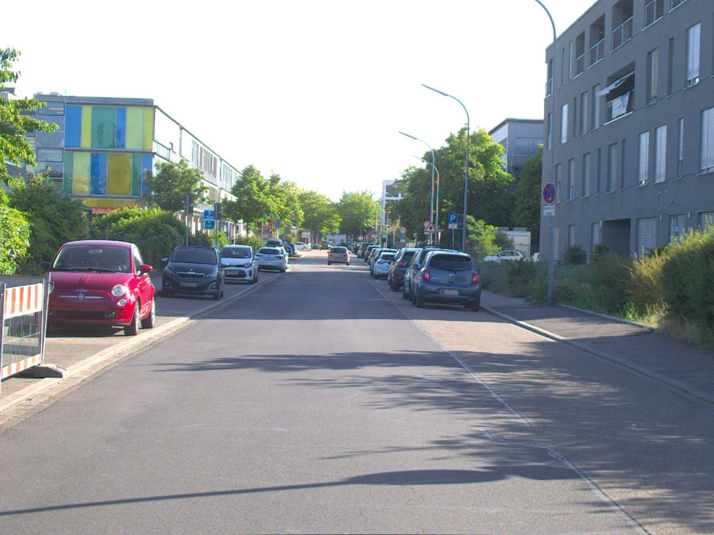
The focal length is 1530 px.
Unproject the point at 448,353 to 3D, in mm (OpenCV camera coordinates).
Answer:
(1328, 1240, 22139)

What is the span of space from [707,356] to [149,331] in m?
8.59

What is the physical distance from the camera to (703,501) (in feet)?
31.9

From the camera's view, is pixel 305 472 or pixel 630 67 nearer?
pixel 305 472

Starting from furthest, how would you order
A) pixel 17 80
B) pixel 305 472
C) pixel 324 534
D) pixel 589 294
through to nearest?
pixel 589 294 → pixel 17 80 → pixel 305 472 → pixel 324 534

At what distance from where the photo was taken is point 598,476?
413 inches

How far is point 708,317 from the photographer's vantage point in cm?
2536

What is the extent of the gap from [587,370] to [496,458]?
30.3 feet

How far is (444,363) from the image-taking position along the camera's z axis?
2033cm

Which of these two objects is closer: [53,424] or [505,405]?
[53,424]

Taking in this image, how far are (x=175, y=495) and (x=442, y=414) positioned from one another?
16.6 feet

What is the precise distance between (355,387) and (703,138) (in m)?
47.3

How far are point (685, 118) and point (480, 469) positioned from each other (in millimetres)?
55917

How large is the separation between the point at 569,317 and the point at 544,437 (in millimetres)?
22846

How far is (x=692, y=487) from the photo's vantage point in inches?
407

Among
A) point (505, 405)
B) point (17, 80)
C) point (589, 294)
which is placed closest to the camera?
point (505, 405)

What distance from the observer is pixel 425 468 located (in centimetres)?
1049

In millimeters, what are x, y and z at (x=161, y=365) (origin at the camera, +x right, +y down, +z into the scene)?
(-2385, 1192, 18616)

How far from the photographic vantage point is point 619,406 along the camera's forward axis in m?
15.6

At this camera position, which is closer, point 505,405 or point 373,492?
point 373,492

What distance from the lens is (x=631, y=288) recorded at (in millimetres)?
37639

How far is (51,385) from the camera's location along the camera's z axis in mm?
15765

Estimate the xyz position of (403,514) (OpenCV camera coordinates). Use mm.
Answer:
(266, 1417, 8833)
